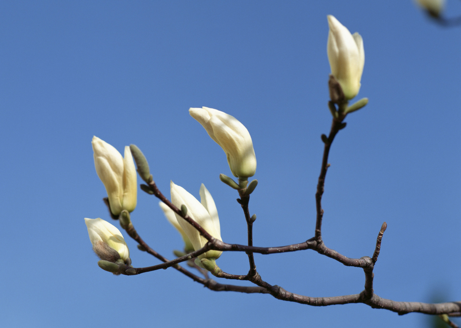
whats closer to the camera the white petal located at (129,182) or the thin twig located at (323,173)
Answer: the thin twig
How far does the small green bud located at (141,163) lie from the point of view of this shot? Measure in millimeters.
Answer: 418 mm
Give the true size of the small green bud located at (141,163) along its longest axis. Measure in millimeters.
Answer: 31 mm
how wide would u say the small green bud located at (141,163) is
Measure in millimeters.
Answer: 8 mm
Judging by the image, how wide do you think the thin twig located at (323,173) is? Measure in millimeters.
Answer: 4 mm
